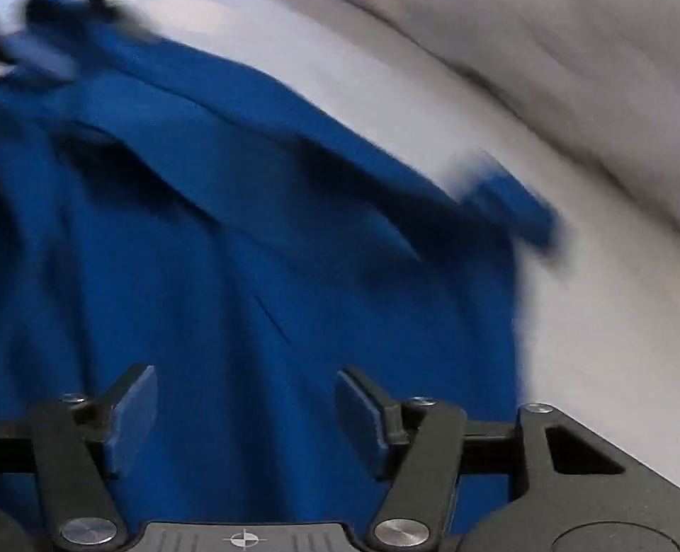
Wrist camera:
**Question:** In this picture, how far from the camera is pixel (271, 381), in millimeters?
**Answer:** 230 mm

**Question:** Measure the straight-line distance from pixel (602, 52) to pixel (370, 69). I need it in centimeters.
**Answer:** 26.9 cm

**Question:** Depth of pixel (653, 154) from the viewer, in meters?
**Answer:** 0.530 m

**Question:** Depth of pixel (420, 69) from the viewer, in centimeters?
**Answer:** 55.9 cm

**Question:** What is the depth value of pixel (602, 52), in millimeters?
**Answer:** 509 mm

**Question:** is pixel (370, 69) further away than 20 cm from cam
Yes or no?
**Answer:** yes

